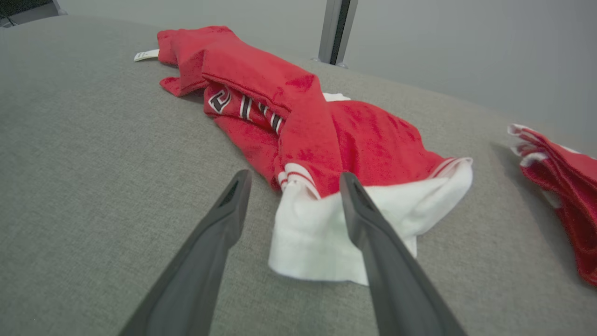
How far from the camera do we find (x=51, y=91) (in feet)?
0.76

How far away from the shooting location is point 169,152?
0.19 meters

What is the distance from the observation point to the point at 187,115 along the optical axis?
0.22m

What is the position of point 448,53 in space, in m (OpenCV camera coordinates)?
(0.365, -0.266, 0.541)

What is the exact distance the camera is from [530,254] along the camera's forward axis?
0.16 m

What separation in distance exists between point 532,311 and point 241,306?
186mm

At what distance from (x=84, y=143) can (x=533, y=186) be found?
1.351 ft

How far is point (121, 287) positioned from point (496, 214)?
27.4 cm

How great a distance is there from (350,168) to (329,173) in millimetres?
34

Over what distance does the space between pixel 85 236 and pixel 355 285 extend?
0.18m

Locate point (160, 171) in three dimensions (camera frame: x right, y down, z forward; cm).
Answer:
(-10.7, 0.6, 17.6)

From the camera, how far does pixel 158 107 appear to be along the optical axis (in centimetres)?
22.8

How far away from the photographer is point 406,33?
0.55 meters

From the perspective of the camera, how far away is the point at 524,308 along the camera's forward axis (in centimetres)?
13.8

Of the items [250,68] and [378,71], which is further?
[378,71]

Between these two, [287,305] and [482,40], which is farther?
[482,40]

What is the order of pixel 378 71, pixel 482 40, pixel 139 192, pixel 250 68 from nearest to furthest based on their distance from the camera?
pixel 139 192 → pixel 250 68 → pixel 482 40 → pixel 378 71

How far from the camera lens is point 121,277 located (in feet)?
0.43

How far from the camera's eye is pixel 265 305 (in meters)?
0.13

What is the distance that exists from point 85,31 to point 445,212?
56.5 centimetres

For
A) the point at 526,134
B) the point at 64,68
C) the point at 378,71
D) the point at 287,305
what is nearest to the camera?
the point at 287,305

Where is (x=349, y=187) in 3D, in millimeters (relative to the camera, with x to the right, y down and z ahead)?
(22, 10, 95)
